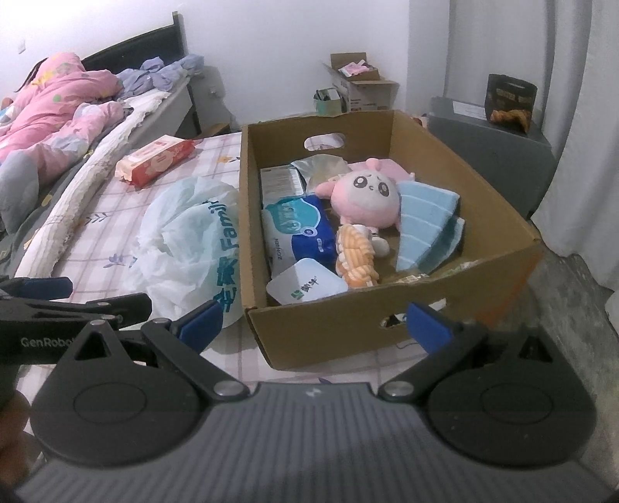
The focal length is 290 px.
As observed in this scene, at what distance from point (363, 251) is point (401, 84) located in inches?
64.98

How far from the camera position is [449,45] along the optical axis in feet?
4.285

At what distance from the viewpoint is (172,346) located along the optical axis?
7.0cm

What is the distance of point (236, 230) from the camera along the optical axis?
0.796 feet

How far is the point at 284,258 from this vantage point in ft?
0.926

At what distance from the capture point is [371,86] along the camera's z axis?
1.591 meters

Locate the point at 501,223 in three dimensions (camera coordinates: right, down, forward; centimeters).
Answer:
(20.1, -2.2, 26.7)

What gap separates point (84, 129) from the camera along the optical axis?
0.718 metres

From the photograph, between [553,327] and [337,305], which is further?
[553,327]

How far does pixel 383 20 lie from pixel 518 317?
1810mm

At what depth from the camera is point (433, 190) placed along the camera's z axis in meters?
0.331

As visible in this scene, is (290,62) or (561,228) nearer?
(561,228)

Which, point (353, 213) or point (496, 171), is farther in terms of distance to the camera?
point (496, 171)

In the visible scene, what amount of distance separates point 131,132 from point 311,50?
1493 mm

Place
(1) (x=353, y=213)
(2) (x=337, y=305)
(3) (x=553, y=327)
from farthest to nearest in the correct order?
(3) (x=553, y=327) → (1) (x=353, y=213) → (2) (x=337, y=305)

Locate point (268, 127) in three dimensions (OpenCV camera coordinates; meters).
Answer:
(-0.074, -0.189, 0.441)

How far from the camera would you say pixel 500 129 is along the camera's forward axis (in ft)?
3.010

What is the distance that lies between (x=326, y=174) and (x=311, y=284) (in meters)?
0.212

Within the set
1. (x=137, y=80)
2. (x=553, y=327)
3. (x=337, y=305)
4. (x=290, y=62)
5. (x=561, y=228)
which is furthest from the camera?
(x=290, y=62)

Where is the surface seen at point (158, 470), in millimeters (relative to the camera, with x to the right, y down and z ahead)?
(-26, 38, 32)

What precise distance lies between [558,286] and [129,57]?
276.9cm

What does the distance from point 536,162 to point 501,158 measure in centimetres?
17.0

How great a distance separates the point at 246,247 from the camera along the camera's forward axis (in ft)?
0.709
